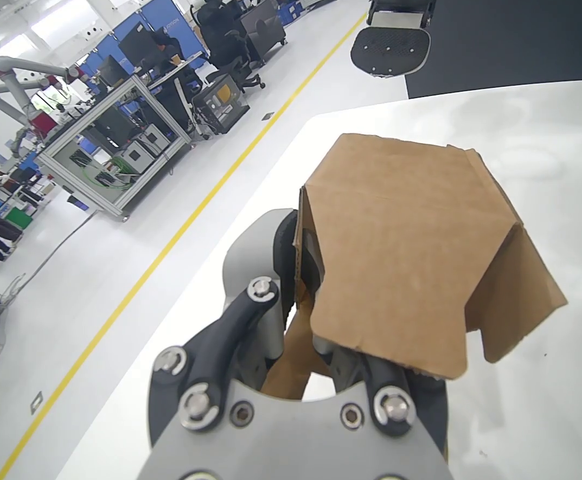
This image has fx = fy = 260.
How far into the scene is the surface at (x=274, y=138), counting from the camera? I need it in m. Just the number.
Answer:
2.171
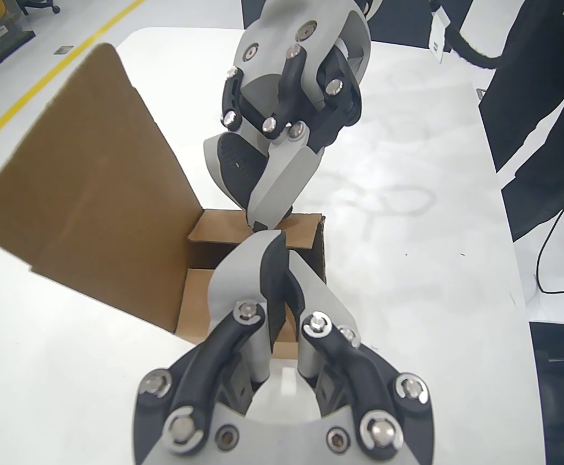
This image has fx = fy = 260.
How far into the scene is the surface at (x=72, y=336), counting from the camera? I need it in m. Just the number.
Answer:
0.208
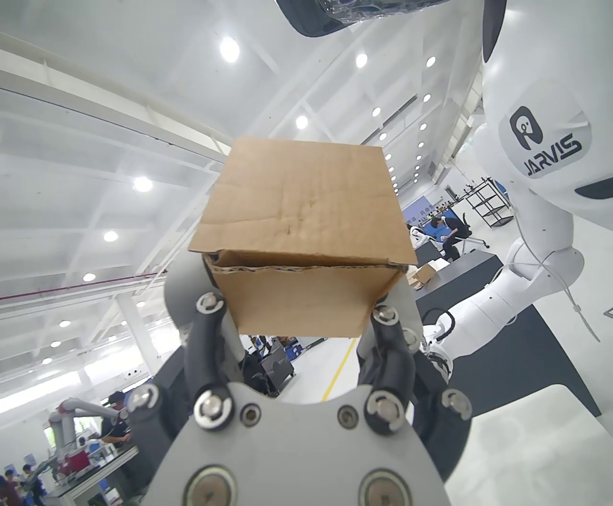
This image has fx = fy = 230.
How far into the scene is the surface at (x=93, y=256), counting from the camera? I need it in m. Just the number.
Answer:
6.033
